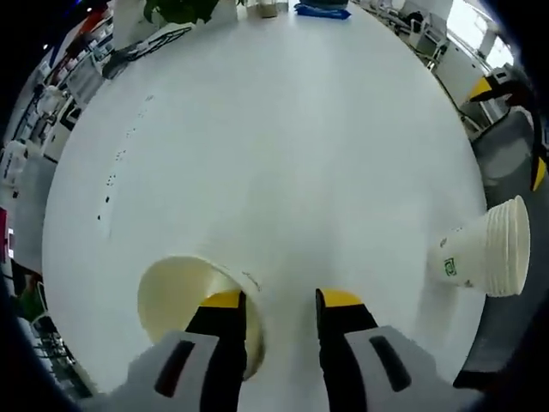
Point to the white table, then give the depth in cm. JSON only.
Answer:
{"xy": [274, 154], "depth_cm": 17.6}

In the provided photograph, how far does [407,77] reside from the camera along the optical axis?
0.22 metres

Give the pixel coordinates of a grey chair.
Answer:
(506, 154)

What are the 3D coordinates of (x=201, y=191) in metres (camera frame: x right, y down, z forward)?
(-0.078, -0.013, 0.169)

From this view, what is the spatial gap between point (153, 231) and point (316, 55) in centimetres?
35.7

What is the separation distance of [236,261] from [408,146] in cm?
23.3

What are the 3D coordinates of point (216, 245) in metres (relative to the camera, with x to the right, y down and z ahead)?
(-0.057, 0.036, 0.155)

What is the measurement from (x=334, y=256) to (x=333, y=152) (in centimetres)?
10.1

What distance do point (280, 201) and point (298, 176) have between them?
0.097 feet

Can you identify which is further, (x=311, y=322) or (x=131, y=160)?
(x=131, y=160)

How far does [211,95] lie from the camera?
0.21m

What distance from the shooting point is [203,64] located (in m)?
0.24

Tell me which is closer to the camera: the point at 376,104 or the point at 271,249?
the point at 271,249

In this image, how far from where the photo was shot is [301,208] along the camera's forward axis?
0.525 feet

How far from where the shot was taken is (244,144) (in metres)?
0.18

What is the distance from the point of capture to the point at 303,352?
0.12m

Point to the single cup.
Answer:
(184, 296)

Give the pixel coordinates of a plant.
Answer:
(180, 9)

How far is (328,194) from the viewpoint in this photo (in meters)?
0.16

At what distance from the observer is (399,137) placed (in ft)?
0.58

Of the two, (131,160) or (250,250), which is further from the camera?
(131,160)
